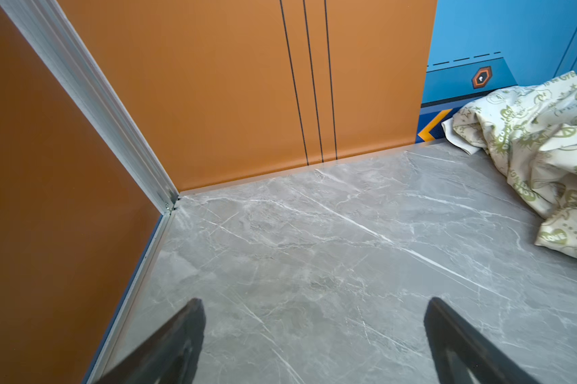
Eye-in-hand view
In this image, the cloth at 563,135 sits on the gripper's right.
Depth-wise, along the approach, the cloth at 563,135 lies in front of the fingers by 239 mm.
